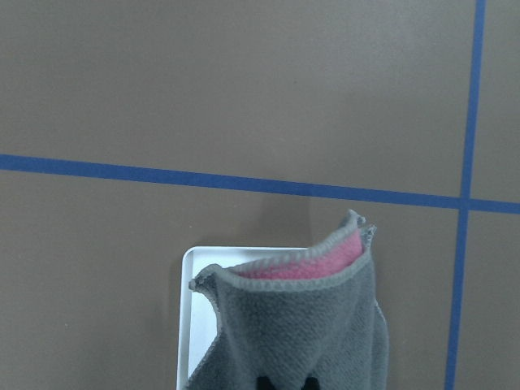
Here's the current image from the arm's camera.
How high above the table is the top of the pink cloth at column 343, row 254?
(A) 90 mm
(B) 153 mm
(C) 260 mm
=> (B)
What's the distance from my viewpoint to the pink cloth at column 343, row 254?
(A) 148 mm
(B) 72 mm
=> (A)
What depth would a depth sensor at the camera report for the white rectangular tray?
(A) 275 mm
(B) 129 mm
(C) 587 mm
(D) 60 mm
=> (A)
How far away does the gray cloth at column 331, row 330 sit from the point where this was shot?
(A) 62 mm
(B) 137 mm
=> (B)
